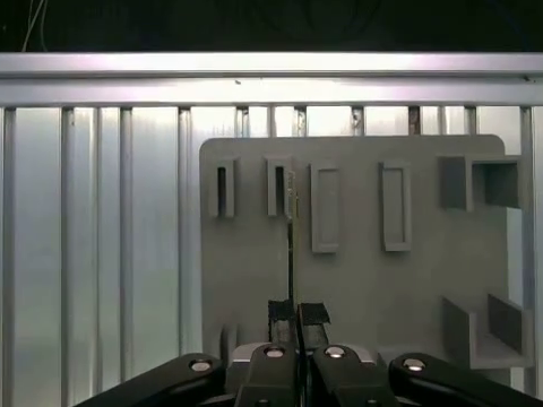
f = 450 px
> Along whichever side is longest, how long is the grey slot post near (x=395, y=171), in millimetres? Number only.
59
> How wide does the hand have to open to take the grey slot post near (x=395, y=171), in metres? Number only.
0.019
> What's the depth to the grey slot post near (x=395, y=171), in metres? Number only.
0.294
